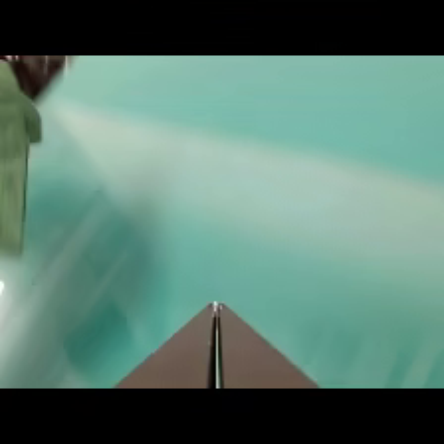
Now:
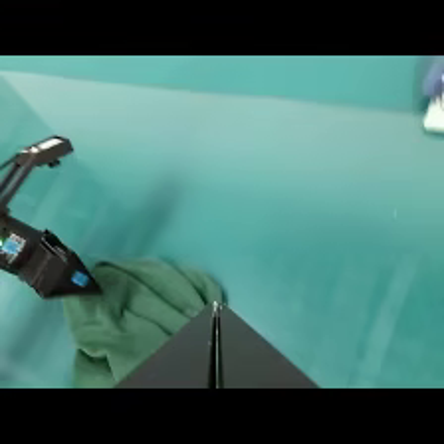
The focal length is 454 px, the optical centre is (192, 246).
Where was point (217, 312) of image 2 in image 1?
on the gripper
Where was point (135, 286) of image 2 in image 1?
hidden
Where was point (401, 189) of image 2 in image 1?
out of view
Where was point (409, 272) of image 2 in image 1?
out of view
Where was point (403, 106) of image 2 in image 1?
out of view
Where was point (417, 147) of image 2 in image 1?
out of view
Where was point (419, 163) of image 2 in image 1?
out of view
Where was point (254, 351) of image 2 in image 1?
on the gripper
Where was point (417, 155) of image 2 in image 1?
out of view
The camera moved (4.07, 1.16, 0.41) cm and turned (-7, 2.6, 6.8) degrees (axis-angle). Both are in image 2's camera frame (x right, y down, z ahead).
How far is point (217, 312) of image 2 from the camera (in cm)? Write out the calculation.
Match in image 1: it moves with the camera, so can't triangulate
Depth ≈ 15.7 cm
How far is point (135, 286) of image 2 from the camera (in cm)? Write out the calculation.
Match in image 1: hidden, so can't triangulate
Depth ≈ 56.8 cm
